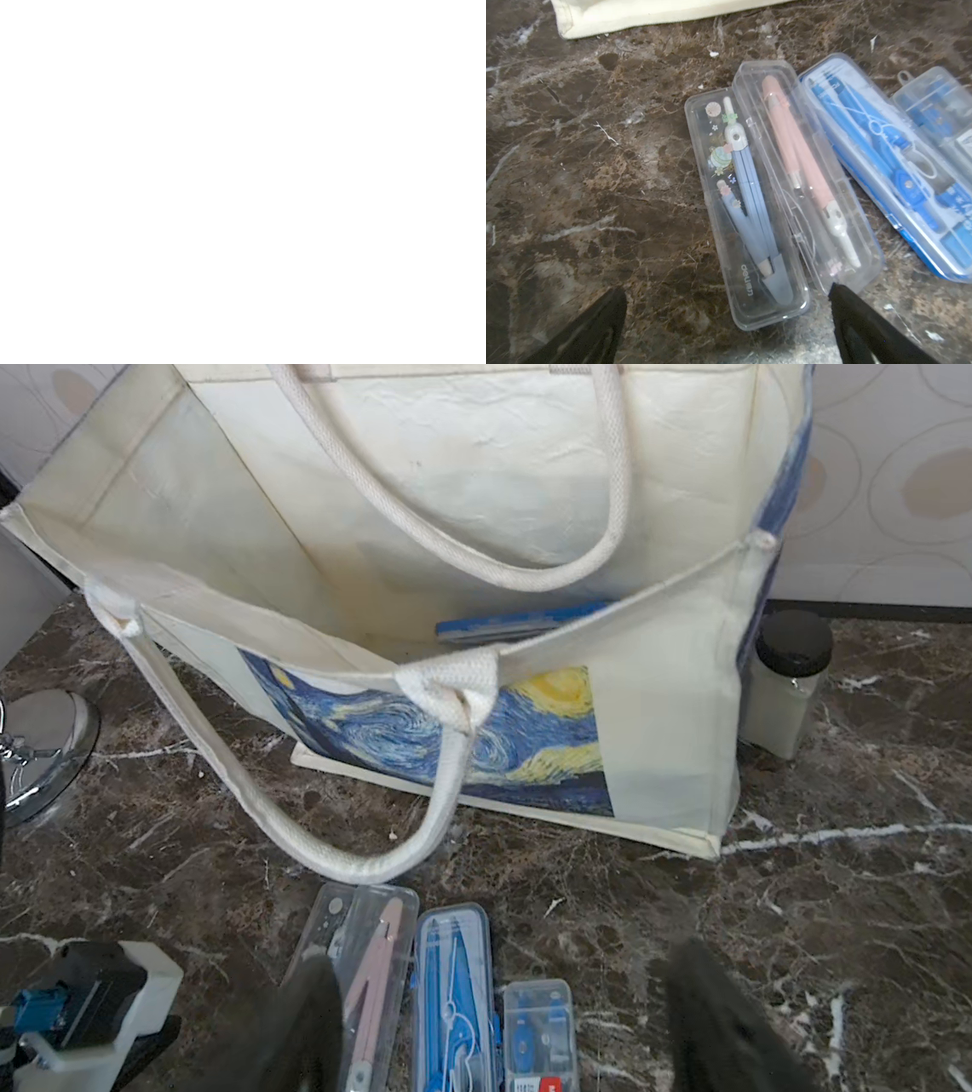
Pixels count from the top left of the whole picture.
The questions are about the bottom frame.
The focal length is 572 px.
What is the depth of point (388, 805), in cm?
46.7
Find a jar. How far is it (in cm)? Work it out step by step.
Position in the image: (780, 694)
Edges: (760, 747), (806, 611)
Span in pixels = √((806 - 760)² + (747 - 611)²) = 144 px
Physical span ≈ 10.1 cm
Distance from the camera = focal length × physical span / span in pixels = 572 × 10.1 / 144 = 40.1 cm
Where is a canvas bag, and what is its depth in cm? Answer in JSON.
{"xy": [660, 728], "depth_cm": 27.0}
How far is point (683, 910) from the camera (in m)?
0.374
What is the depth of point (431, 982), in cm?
36.4
